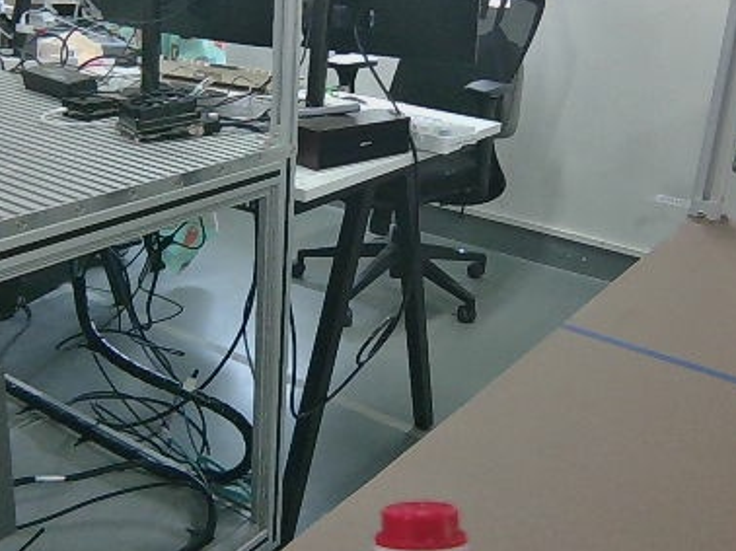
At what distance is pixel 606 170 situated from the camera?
2.972 metres

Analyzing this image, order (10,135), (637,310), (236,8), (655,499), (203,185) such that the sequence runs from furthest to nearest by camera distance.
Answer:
1. (236,8)
2. (10,135)
3. (203,185)
4. (637,310)
5. (655,499)

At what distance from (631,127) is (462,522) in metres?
2.571

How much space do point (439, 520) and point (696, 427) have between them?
0.520 m

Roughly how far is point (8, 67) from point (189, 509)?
979 mm

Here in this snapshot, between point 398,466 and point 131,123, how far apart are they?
3.064 feet

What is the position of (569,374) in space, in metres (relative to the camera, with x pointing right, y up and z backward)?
(0.149, -0.073, -0.677)

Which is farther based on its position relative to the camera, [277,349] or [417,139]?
[417,139]

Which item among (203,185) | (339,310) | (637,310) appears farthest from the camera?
(339,310)

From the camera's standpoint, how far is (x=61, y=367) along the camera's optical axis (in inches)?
88.43

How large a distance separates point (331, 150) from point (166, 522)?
2.379 ft

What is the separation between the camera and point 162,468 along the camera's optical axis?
1.720 m

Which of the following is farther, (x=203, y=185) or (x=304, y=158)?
(x=304, y=158)

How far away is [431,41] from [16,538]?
1.162m

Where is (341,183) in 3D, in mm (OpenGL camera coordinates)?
(-44, 153, -1504)

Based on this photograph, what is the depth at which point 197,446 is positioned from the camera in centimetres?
191.6

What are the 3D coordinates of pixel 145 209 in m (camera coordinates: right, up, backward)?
(-0.289, 0.086, -1.167)

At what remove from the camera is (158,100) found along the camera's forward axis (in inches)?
53.74

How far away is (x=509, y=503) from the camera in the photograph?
53.1cm

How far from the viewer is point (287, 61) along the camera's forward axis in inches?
51.33

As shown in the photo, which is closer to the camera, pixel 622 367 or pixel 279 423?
pixel 622 367

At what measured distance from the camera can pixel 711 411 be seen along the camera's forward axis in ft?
2.110

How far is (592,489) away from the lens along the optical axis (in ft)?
1.801
